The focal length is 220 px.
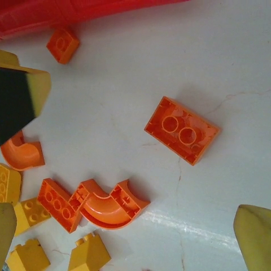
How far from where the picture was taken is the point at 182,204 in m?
0.192

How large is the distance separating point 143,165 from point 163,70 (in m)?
0.087

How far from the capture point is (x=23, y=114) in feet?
0.517

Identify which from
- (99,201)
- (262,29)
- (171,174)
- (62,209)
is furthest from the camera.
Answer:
(62,209)

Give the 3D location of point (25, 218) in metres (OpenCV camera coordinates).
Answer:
(-0.129, 0.097, 0.250)

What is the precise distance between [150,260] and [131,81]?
16.9 centimetres

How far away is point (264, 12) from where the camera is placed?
158 mm

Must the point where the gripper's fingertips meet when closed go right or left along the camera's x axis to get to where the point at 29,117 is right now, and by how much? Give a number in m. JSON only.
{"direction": "left", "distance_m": 0.076}

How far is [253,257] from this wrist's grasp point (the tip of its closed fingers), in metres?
0.051

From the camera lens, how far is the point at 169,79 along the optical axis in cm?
19.3

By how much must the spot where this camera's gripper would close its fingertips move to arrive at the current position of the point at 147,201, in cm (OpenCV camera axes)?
(1.5, 2.7, 11.0)

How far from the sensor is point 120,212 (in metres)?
0.209

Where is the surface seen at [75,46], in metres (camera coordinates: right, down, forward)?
(-0.065, -0.097, 0.237)

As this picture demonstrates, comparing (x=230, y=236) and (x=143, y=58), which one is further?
(x=143, y=58)

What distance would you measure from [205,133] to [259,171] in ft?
0.155

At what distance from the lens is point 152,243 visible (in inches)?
8.13

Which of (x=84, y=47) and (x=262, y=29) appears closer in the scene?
(x=262, y=29)

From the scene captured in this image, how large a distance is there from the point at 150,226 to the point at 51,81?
7.84 inches

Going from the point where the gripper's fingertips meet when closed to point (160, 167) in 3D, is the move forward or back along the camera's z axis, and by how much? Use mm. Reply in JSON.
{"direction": "forward", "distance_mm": 106}

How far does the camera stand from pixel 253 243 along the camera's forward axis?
8.4cm

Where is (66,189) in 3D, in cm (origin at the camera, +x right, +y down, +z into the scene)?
(-8.2, 6.4, 25.8)

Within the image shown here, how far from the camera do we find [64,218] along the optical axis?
0.819ft

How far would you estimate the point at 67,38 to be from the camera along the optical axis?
0.777ft

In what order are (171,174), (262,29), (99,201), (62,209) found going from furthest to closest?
(62,209) → (99,201) → (171,174) → (262,29)

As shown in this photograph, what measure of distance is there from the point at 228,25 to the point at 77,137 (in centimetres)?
17.7

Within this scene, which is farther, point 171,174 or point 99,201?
point 99,201

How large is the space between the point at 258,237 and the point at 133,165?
0.460 ft
